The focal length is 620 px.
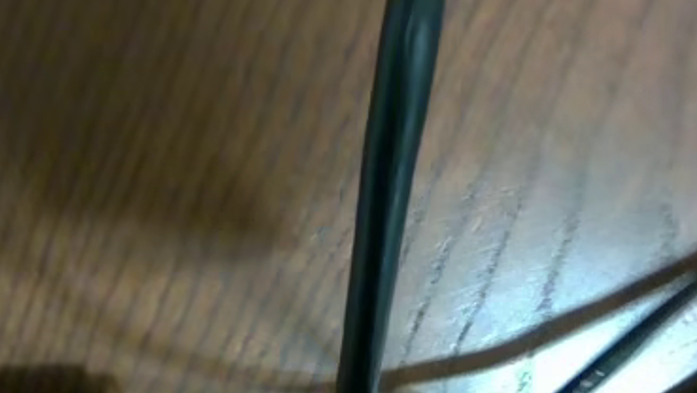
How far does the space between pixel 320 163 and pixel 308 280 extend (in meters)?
0.026

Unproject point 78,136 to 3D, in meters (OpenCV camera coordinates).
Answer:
(-0.056, -0.012, 0.128)

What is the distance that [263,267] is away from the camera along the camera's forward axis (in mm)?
133

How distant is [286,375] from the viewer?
0.137 meters

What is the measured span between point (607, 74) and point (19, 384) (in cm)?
14.6

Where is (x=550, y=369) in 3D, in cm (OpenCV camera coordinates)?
(4.6, 3.9, 13.7)

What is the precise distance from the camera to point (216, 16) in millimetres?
124

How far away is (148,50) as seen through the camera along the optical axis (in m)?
0.125

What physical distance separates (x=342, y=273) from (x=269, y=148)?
0.031m

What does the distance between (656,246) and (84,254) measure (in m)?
0.124

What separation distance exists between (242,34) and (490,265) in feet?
0.231

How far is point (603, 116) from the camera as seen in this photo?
5.05 inches

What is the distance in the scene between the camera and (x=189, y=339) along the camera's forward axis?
0.446 feet

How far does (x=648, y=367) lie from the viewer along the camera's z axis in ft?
0.451

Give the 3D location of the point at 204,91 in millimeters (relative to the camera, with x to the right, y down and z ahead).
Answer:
(-29, -21, 127)

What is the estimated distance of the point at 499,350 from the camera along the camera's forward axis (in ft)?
0.447

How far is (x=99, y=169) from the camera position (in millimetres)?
129

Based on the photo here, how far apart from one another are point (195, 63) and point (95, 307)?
0.058 meters
